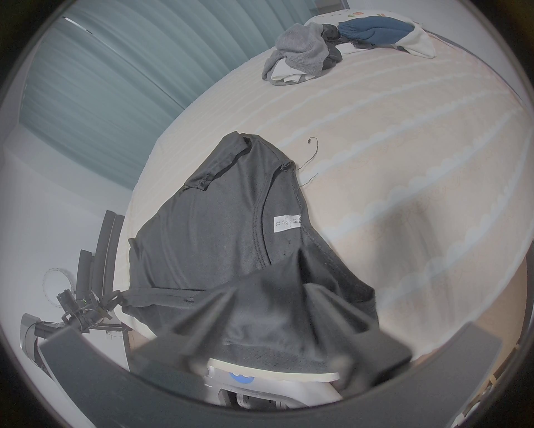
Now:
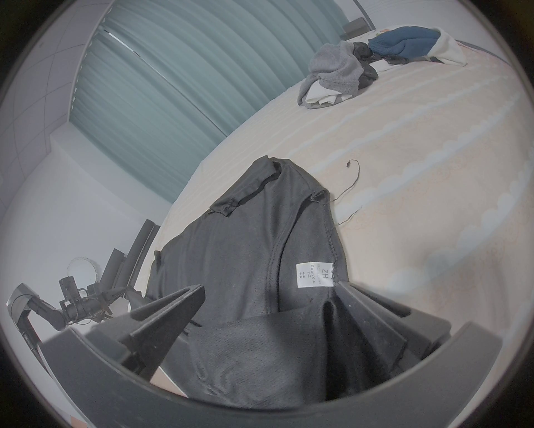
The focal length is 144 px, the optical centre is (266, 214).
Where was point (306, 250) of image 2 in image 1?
[281, 207]
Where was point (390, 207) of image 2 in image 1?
[340, 173]
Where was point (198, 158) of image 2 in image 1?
[154, 135]
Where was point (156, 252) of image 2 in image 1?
[130, 240]
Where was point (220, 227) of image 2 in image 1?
[199, 200]
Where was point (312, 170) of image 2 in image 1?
[279, 145]
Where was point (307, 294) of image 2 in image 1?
[285, 237]
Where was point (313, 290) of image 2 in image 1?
[289, 233]
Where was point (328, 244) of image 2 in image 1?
[296, 201]
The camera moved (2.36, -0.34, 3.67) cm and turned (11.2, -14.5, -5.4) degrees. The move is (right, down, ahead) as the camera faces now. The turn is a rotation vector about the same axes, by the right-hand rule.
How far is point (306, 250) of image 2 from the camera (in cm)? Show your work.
In image 1: (281, 207)
Lens distortion: small
With the camera's turn undone = (281, 207) rotated by (-11.2, 14.5, 5.4) degrees = (319, 239)
Parallax in x = 319 - 306 = 13 px
Pixels from centre = 319 - 266 = 53 px
Depth = (focal length * move right - pixels from centre * move ahead) / parallax = (144 * 2.36 - 53 * 3.67) / 13 = (339.84 - 194.51) / 13 = 145.33 / 13 = 11.2 cm
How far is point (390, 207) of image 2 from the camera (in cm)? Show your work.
In image 1: (340, 173)
Lens distortion: too large to triangulate
Depth by eye ≈ 9.4 cm
